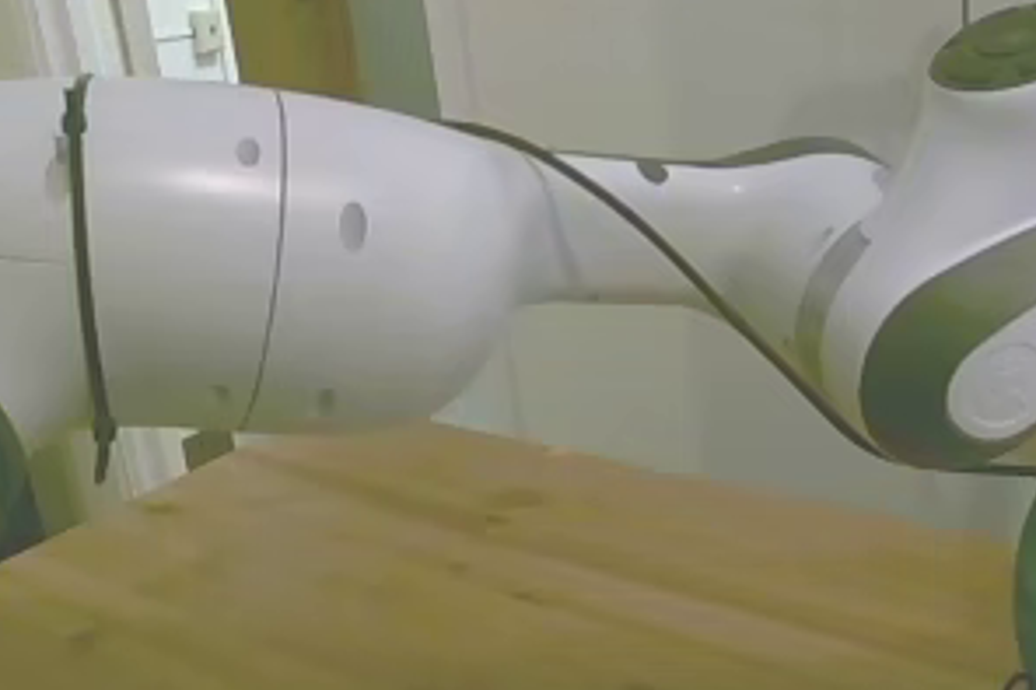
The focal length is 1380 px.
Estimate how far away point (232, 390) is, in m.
0.40
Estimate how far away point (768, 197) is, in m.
0.57
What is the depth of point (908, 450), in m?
0.50
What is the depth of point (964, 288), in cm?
47.8
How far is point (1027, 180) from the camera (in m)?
0.48
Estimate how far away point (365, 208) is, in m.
0.40
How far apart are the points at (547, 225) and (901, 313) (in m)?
0.14
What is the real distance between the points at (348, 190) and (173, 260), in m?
0.05
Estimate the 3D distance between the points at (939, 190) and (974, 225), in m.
0.02
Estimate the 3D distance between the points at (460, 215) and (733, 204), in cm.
19.0
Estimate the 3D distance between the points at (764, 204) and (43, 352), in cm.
30.3
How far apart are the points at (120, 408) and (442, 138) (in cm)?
13.0
